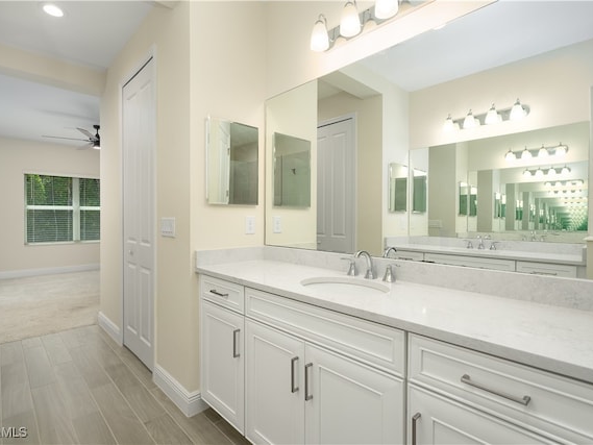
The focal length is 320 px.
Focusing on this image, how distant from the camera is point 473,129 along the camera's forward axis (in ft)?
4.74

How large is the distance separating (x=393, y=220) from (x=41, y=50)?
3468 millimetres

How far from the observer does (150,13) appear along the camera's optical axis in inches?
92.9

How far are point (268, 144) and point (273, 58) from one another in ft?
1.98

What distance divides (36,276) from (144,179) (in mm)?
5565

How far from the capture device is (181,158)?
200 cm

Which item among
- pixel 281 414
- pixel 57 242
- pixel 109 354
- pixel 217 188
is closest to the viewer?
pixel 281 414

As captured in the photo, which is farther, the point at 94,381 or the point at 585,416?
the point at 94,381

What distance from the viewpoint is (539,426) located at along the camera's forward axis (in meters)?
0.76

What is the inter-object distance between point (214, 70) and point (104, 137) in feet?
6.65

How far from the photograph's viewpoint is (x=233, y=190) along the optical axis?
212 cm

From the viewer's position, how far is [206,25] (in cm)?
199

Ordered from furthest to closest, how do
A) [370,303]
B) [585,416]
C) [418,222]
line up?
[418,222], [370,303], [585,416]

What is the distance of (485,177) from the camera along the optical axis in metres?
1.43

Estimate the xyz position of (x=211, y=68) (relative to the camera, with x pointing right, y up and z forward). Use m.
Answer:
(-0.54, 0.97, 2.01)

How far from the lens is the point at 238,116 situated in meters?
2.17

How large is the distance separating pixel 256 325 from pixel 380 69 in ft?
4.81

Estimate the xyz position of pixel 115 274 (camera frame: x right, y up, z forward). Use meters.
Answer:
(-1.79, -0.52, 3.13)

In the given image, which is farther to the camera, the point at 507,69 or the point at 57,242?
the point at 57,242

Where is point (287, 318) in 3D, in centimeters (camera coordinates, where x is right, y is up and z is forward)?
(-4, -41, 138)

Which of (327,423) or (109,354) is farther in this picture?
(109,354)

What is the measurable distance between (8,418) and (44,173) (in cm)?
606

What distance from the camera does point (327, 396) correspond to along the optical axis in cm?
122
